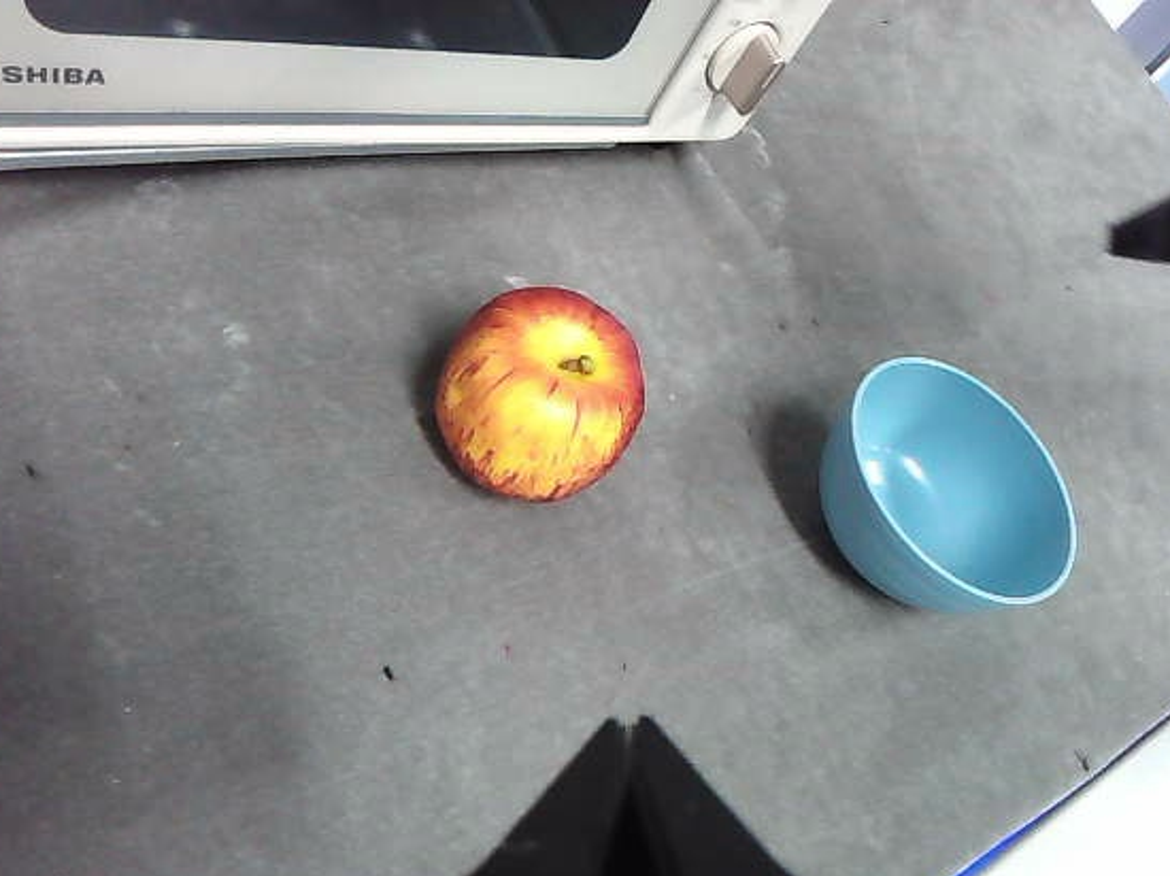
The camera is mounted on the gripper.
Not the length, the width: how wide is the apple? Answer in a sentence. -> The breadth of the apple is about 0.069 m.
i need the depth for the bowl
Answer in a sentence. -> The bowl lies at roughly 0.473 m from the camera.
